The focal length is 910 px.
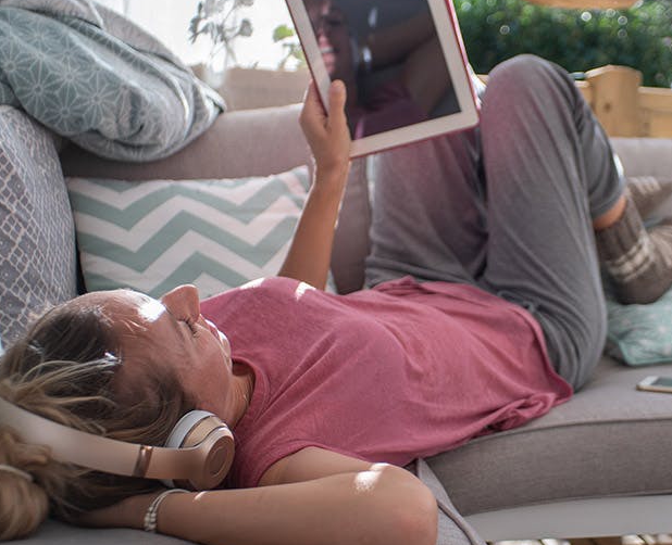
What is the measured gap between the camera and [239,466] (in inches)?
42.5

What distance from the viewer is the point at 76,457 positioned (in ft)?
2.93

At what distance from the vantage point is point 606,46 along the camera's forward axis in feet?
18.0

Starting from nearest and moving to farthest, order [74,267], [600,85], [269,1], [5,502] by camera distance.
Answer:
[5,502] < [74,267] < [269,1] < [600,85]

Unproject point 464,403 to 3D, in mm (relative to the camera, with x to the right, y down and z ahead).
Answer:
(199, 202, 1394)

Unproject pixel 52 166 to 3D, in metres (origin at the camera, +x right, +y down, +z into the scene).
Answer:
(-0.50, -0.19, 1.65)

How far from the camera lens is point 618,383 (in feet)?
5.47

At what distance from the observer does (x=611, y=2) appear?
8.94ft

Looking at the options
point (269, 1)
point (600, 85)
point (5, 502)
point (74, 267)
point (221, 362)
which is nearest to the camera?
point (5, 502)

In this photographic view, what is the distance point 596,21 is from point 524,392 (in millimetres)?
4548

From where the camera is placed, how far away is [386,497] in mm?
876

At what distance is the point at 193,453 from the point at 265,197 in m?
0.93

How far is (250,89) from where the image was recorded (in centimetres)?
234

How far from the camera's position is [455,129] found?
1.58 metres

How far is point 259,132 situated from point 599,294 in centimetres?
80

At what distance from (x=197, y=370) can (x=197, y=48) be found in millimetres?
1462

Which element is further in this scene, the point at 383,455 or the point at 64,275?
the point at 64,275

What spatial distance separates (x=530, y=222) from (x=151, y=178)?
0.77 m

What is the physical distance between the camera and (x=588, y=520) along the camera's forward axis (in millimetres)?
1470

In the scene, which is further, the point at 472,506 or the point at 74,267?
the point at 74,267

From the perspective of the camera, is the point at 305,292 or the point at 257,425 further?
the point at 305,292

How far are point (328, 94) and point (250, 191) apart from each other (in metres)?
0.31

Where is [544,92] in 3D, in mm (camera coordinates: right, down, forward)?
(403, -348, 1724)
